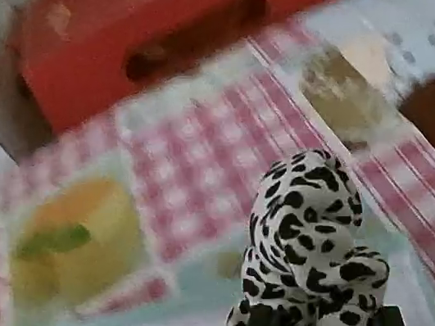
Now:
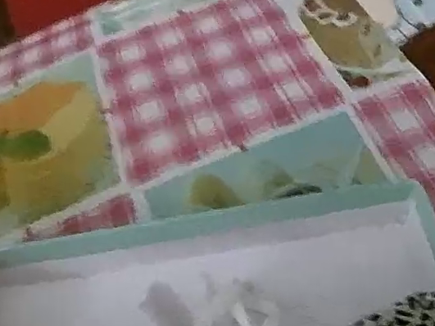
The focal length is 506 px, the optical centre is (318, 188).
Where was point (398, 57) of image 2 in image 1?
[394, 116]
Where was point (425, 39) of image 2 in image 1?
[419, 94]
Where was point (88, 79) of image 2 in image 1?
[120, 173]
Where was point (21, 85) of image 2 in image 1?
[62, 185]
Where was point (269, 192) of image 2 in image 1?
hidden
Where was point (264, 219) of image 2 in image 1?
hidden
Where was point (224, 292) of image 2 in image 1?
out of view
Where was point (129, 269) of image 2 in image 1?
out of view
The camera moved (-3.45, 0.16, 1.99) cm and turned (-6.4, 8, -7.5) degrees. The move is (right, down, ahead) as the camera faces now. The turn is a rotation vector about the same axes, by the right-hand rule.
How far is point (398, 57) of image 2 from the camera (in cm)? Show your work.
Same point in image 1: (394, 116)
Lens distortion: small
With the camera's turn undone = (394, 116) rotated by (6.4, -8, 7.5) degrees = (336, 65)
Disparity in x = 336 - 398 = -62 px
Pixels from centre = 336 - 318 = 18 px
Depth = (focal length * move right - pixels from centre * move ahead) / disparity = (506 * (-3.45) - 18 * 1.99) / (-62) = (-1745.7 - 35.82) / (-62) = -1781.52 / (-62) = 28.7 cm
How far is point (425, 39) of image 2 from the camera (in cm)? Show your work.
Same point in image 1: (419, 94)
Lens distortion: too large to triangulate
Estimated depth: about 28.8 cm
